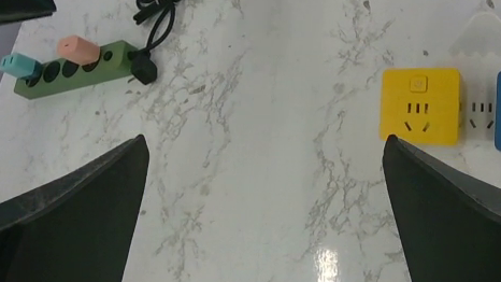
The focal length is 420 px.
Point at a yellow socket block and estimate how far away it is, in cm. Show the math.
Position in the image: (419, 97)
Edge pixels: (380, 104), (460, 107)
Size in pixels = sqrt((460 - 380)**2 + (107 - 104)**2) = 80 px
True size ~ 5.9 cm
Distance from the camera = focal length * true size / size in pixels = 420 * 5.9 / 80 = 31.0 cm
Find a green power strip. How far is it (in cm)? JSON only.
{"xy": [61, 75], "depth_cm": 65.0}
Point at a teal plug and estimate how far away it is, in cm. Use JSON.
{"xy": [16, 65], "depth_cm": 64.9}
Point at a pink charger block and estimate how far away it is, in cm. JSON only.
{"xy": [73, 48], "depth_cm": 58.7}
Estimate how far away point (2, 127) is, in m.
0.72
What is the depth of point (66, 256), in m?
0.09
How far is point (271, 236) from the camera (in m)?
0.43
